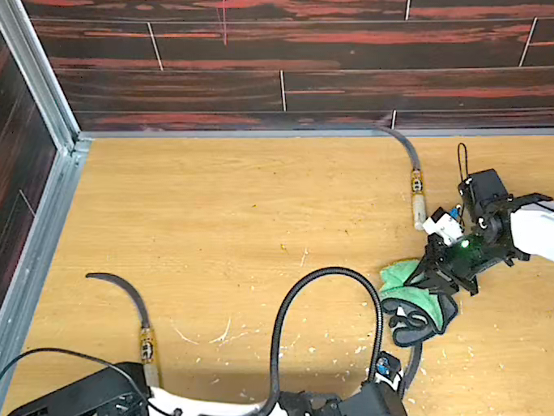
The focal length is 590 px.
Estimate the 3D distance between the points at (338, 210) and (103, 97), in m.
0.529
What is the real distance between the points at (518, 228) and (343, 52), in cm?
50.2
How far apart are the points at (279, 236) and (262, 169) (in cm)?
16.2
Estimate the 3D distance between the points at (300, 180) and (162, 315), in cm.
36.2
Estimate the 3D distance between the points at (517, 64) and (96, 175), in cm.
84.2
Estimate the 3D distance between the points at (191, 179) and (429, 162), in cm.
47.0
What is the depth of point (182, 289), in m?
1.011
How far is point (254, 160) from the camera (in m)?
1.184
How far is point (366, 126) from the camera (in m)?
1.239
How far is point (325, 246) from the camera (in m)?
1.053
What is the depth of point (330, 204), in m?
1.113
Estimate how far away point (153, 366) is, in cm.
89.9
